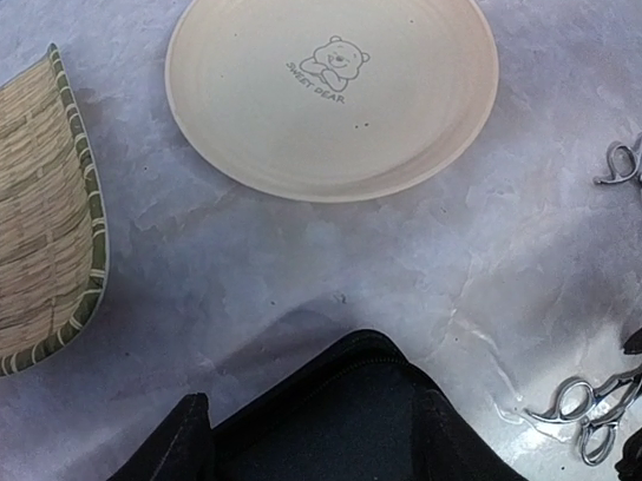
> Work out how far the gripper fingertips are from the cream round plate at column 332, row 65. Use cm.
My estimate: 20.9 centimeters.
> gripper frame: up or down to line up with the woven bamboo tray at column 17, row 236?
To aim directly at the woven bamboo tray at column 17, row 236, the end effector must shift, in its own frame, down.
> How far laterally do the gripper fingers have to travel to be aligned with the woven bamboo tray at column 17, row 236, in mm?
Maybe 194 millimeters left.
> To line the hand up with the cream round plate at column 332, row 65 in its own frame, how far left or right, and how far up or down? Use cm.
It's 1.6 centimeters right and 5.7 centimeters up in the gripper's frame.
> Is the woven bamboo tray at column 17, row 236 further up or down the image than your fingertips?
In the image, the woven bamboo tray at column 17, row 236 appears further up.
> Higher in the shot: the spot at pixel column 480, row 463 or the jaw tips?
The jaw tips are higher in the shot.
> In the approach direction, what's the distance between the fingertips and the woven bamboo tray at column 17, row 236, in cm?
13.9 centimeters forward.
